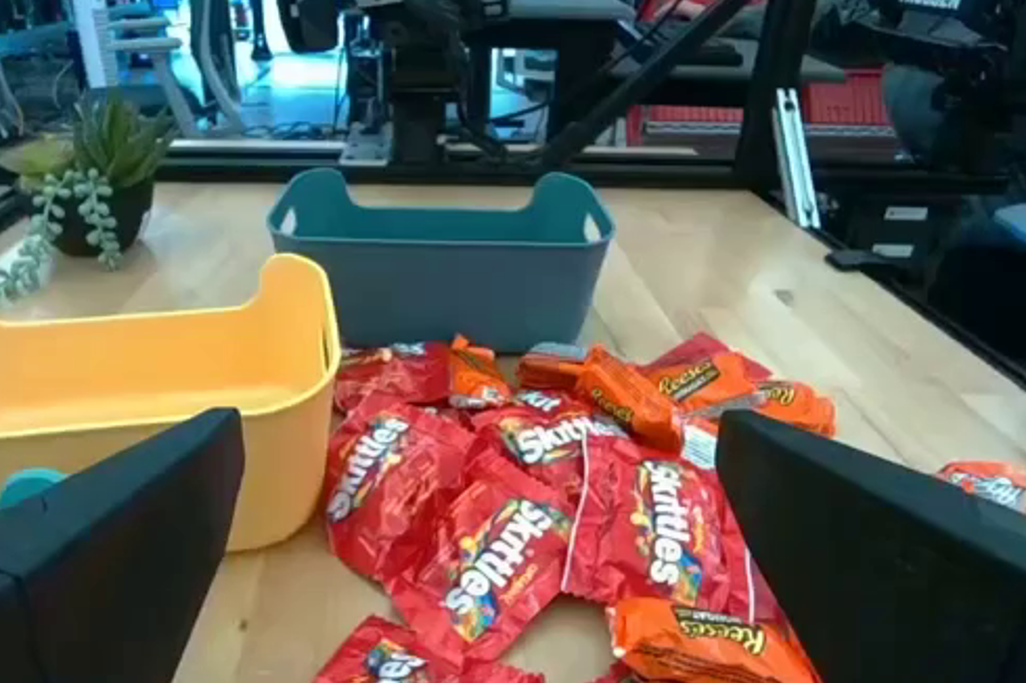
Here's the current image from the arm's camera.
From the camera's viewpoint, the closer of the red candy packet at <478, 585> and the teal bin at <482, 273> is the red candy packet.
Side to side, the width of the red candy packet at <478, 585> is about 5.0 centimetres.
